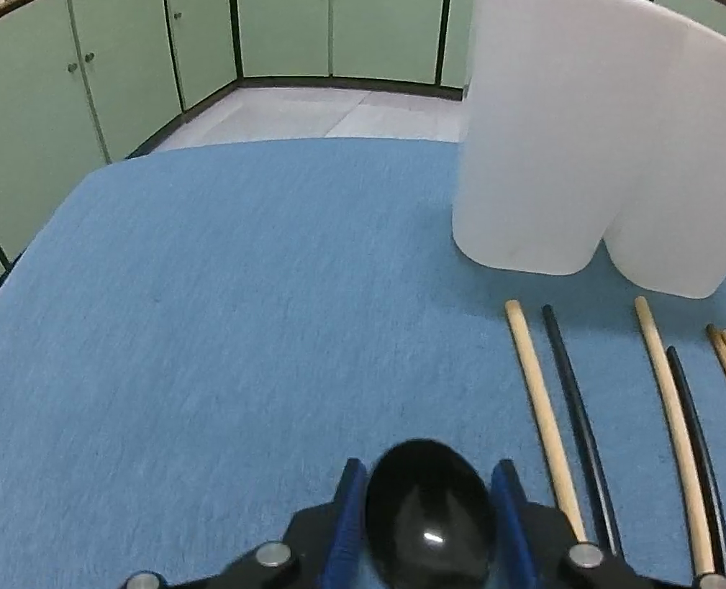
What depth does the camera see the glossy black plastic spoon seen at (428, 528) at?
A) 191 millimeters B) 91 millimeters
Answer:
B)
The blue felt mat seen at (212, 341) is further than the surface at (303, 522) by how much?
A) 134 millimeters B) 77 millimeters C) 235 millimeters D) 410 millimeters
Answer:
B)
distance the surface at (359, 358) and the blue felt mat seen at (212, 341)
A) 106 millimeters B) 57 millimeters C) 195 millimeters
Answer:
B)
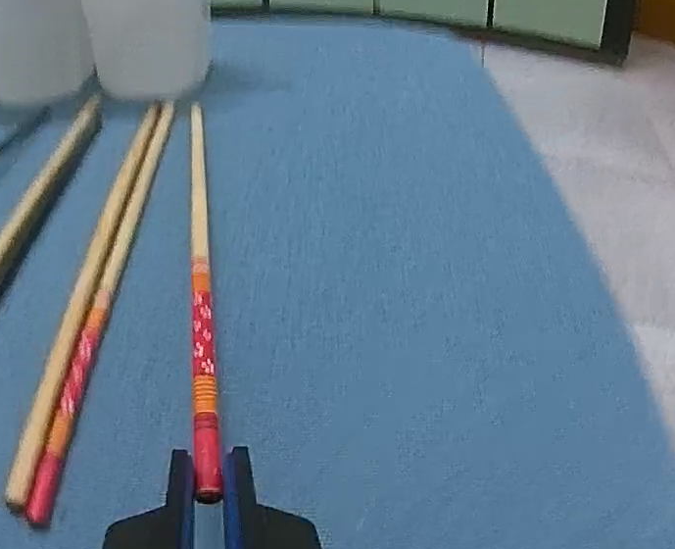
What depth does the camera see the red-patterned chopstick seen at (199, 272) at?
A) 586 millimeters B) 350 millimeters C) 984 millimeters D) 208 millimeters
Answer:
D)
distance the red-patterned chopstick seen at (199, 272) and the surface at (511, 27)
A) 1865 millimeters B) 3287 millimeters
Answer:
A)
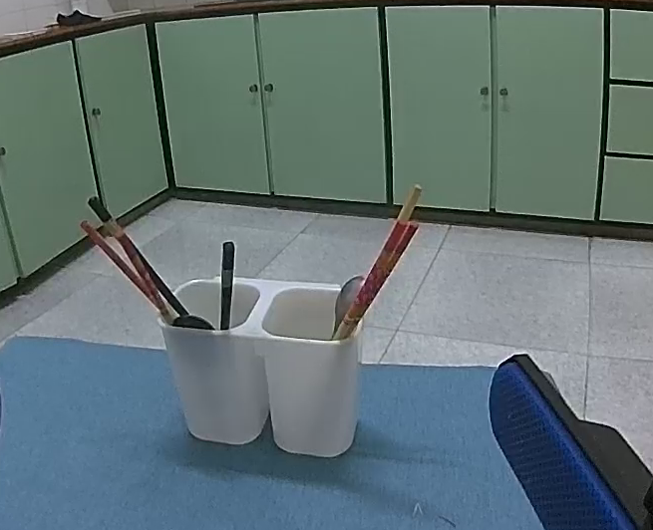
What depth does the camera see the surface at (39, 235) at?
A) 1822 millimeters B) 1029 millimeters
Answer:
A)
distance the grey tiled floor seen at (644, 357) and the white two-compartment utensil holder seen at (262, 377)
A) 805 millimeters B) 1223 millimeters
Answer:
B)
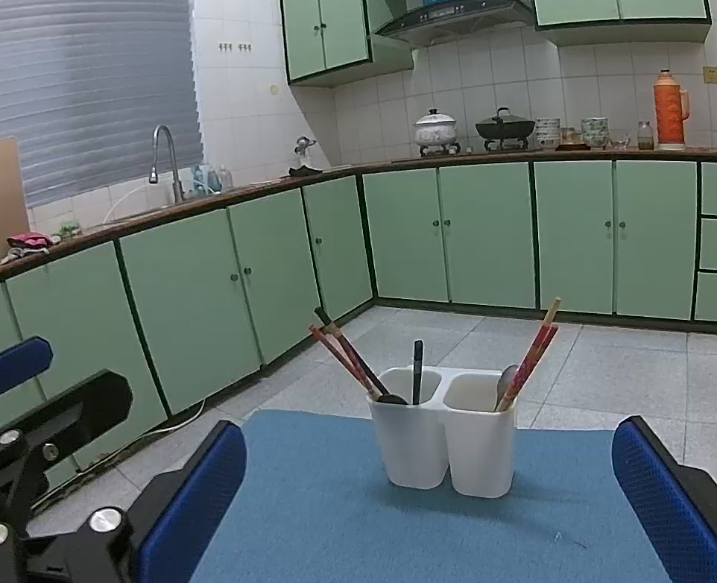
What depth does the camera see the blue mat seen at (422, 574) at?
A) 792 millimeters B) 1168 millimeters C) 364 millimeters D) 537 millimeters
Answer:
C)
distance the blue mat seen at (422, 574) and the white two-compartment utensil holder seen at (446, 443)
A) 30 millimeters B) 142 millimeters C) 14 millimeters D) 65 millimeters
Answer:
B)
